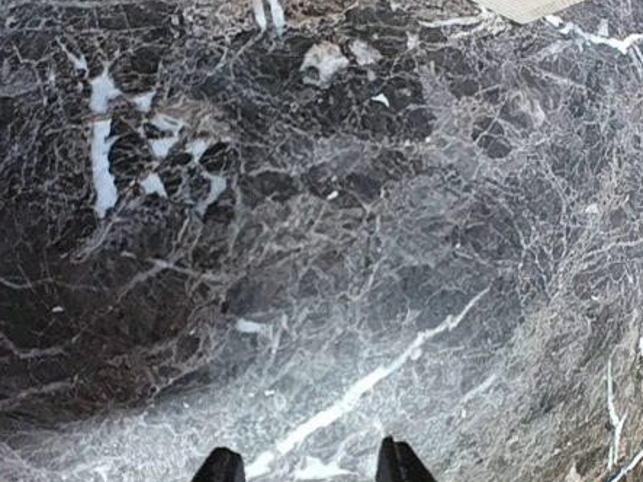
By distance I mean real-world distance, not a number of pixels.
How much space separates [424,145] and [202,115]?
2.90 inches

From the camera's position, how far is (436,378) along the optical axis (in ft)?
0.557

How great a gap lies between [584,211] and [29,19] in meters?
0.219

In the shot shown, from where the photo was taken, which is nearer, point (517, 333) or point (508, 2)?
point (508, 2)

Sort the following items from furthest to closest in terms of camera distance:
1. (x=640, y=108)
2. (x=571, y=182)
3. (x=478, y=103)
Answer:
(x=640, y=108)
(x=571, y=182)
(x=478, y=103)

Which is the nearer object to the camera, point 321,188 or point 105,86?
point 105,86

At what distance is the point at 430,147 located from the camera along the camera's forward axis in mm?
163

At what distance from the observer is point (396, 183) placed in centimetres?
15.8

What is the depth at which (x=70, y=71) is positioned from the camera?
118mm

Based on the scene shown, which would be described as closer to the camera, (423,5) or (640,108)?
(423,5)

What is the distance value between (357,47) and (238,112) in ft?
0.149

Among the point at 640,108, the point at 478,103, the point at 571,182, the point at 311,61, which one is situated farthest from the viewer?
the point at 640,108

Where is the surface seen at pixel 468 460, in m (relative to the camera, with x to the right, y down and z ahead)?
(0.058, 0.087, 0.179)

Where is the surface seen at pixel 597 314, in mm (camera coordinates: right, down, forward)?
(127, 36, 205)

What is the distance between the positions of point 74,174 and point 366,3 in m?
0.106

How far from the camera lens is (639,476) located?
0.790ft

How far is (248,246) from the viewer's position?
14.1 cm

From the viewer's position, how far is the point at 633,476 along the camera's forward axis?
0.237 meters

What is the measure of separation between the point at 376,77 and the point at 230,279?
0.078 metres

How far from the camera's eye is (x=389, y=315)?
0.526 ft

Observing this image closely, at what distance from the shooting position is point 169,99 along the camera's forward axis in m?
0.129

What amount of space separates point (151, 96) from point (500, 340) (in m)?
0.149

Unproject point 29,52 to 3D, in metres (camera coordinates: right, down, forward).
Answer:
(-0.079, -0.050, 0.112)
